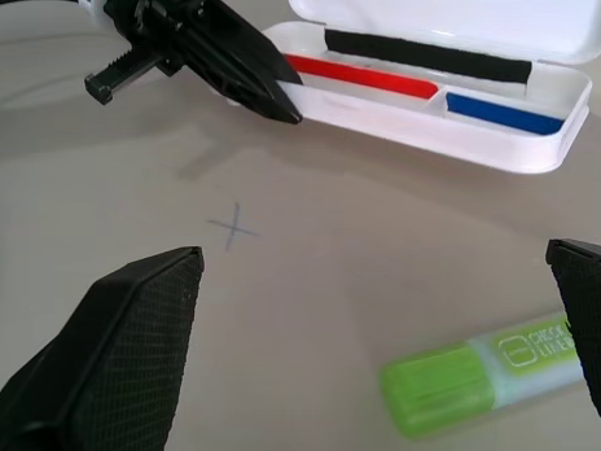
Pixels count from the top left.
Input: Could you estimate how far the surface at <474, 158> is from the camera? Round it.
Output: 24 cm
Input: Depth reading at the surface at <201, 192>? Round it.
Output: 26 cm
Input: Nearer to camera: the surface at <97, 9>, or the surface at <400, 368>?
Output: The surface at <400, 368>
Input: Distance of the small blue cross at pixel <233, 227> from the lens? Round it.
Output: 24 cm
Input: How far off is the surface at <197, 274> from whoever took this picture? Round it.
Output: 10 cm
